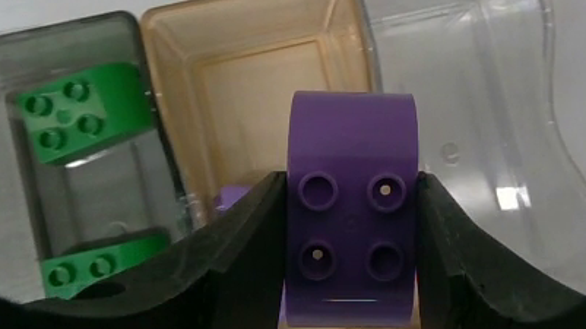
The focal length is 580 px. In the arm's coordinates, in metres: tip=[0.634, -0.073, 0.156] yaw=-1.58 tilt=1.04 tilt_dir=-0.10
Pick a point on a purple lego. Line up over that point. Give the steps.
Purple lego: pixel (351, 190)
Going straight down, the gripper lands at: (351, 186)
Offset right in the picture ≈ -0.001 m
Offset up in the picture ≈ -0.001 m
Picture right, in the arm's axes = (cos(yaw), sin(yaw)) = (cos(-1.58), sin(-1.58)) = (-0.009, -1.000)
Picture up, in the arm's axes = (-sin(yaw), cos(yaw)) = (1.000, -0.009)
Move = offset right × picture right + offset up × picture up = -0.001 × (-0.009, -1.000) + (-0.001) × (1.000, -0.009) = (-0.001, 0.001) m
Target = tip + move = (0.634, -0.073) + (-0.001, 0.001) = (0.633, -0.072) m
Distance to move = √((-0.001)² + 0.001²) = 0.001 m
Already lined up (within 0.02 m)? 0.001 < 0.02, so yes
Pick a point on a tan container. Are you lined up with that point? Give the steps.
Tan container: pixel (252, 66)
Going straight down, the gripper lands at: (351, 186)
Offset right in the picture ≈ -0.036 m
Offset up in the picture ≈ 0.062 m
Picture right, in the arm's axes = (cos(yaw), sin(yaw)) = (cos(-1.58), sin(-1.58)) = (-0.009, -1.000)
Picture up, in the arm's axes = (-sin(yaw), cos(yaw)) = (1.000, -0.009)
Move = offset right × picture right + offset up × picture up = -0.036 × (-0.009, -1.000) + 0.062 × (1.000, -0.009) = (0.062, 0.035) m
Target = tip + move = (0.634, -0.073) + (0.062, 0.035) = (0.696, -0.038) m
Distance to move = √(0.062² + 0.035²) = 0.071 m
Lined up (within 0.02 m)? 0.071 ≥ 0.02, so no
